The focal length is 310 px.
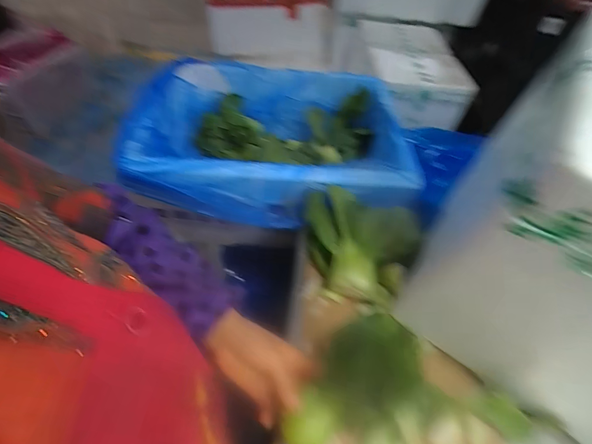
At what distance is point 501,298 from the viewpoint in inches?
15.92

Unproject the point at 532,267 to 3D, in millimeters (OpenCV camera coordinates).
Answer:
(289, 56, 377)

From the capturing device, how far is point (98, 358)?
7.69 inches

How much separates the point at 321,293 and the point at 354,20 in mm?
1322

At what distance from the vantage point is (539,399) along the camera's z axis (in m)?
0.397

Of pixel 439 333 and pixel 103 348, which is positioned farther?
pixel 439 333

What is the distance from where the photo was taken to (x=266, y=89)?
2.845ft

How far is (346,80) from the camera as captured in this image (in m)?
0.850

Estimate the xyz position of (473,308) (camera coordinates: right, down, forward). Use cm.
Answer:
(24.6, 11.9, 42.8)

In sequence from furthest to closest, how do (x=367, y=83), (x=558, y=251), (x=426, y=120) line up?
(x=426, y=120), (x=367, y=83), (x=558, y=251)

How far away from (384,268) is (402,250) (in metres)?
0.043

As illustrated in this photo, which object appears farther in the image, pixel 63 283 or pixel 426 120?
pixel 426 120

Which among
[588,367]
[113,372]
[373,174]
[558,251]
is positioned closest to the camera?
[113,372]

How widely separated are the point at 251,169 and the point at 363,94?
1.394 feet

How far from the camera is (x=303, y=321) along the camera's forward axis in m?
0.507

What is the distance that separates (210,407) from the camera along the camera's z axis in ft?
1.020

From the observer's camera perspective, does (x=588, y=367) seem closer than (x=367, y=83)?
Yes

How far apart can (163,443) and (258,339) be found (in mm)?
148

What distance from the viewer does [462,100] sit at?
1.047m

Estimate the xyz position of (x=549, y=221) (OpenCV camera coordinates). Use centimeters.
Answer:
(19.3, 0.0, 23.5)

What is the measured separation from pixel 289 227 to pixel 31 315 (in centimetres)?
46.0

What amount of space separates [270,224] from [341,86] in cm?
47.8

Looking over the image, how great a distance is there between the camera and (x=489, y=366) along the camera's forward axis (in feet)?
1.389
